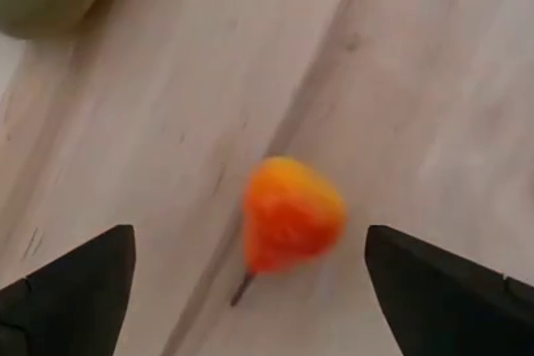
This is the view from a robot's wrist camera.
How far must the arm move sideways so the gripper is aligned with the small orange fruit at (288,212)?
0.9 centimeters right
